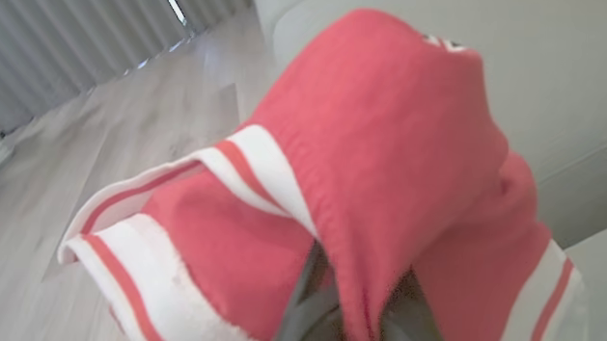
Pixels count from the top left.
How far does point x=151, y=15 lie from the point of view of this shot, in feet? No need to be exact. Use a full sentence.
In this image, the depth of point x=151, y=15 is roughly 11 feet.
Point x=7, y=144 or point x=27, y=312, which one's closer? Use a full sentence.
Comparing point x=27, y=312 and point x=7, y=144, the smaller distance from the camera belongs to point x=27, y=312.
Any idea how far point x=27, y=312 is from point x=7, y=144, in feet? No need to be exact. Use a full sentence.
Measured in 3D, the distance from point x=27, y=312 to point x=7, y=144 is 8 feet.
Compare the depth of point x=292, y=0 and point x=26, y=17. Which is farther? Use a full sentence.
Of point x=292, y=0 and point x=26, y=17, the one farther from the camera is point x=26, y=17.
